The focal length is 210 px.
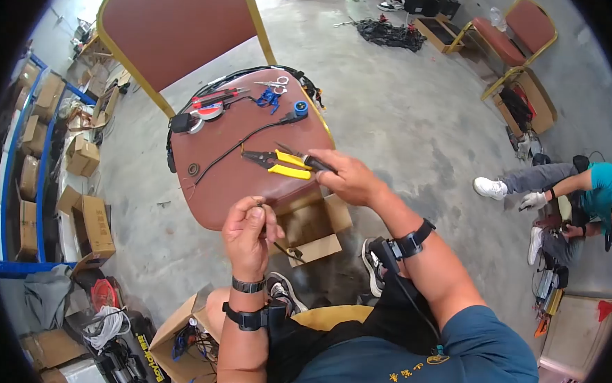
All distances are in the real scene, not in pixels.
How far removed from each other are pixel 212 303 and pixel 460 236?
105.1cm

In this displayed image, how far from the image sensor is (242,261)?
29.5 centimetres

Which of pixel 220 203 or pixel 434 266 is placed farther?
pixel 220 203

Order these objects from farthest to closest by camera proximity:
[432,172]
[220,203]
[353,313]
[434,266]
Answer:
1. [432,172]
2. [353,313]
3. [220,203]
4. [434,266]

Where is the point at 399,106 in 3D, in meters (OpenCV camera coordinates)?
(0.476, -0.441, 0.965)

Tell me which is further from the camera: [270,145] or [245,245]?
[270,145]

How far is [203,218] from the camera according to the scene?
46.9cm

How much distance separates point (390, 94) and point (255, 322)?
1.133 m

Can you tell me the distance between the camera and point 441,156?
0.916m

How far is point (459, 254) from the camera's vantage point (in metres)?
0.803

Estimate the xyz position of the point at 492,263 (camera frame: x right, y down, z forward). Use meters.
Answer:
(1.026, 0.385, 0.781)

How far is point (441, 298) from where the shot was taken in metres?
0.265

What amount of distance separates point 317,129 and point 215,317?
18.74 inches

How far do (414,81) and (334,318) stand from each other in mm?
1232

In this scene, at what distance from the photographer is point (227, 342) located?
28.7 cm

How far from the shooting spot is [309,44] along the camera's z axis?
3.566 ft

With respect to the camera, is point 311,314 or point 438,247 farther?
point 311,314

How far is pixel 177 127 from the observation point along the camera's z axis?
46.4cm

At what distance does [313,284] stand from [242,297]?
0.581 metres

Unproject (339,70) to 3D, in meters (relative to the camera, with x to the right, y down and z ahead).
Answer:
(0.177, -0.666, 1.026)

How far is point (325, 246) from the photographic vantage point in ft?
2.418

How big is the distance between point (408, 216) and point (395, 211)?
2.7 cm

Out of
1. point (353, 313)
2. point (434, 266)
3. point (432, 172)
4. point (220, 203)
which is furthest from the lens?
point (432, 172)
